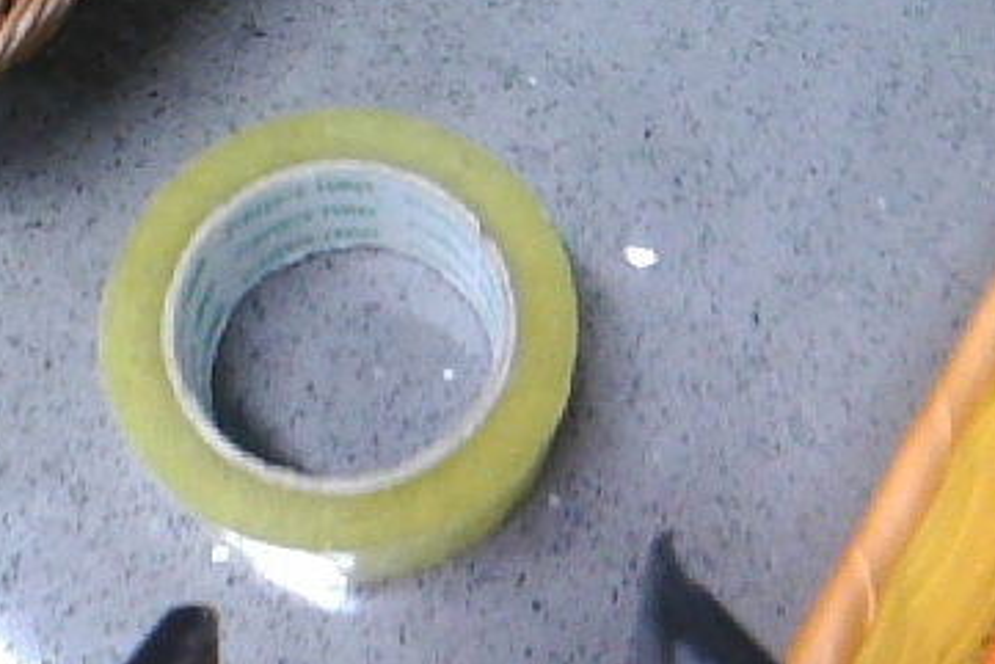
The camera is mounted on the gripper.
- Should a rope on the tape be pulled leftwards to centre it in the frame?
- no
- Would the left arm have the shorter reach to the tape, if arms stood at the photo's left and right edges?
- yes
